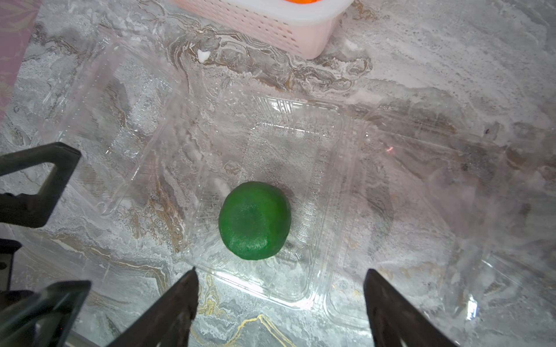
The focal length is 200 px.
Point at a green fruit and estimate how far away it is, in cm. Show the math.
Location: (255, 213)
Endpoints: (221, 207), (287, 234)
Span in pixels = √((287 − 221)² + (234 − 207)²) = 71 px
Physical span ≈ 6.5 cm
Distance from the camera = focal length × physical span / span in pixels = 200 × 6.5 / 71 = 18.3 cm
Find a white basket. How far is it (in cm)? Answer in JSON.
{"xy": [273, 15], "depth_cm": 14.3}
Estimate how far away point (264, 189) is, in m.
0.18
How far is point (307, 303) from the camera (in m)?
0.21
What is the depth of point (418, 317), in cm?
6.5
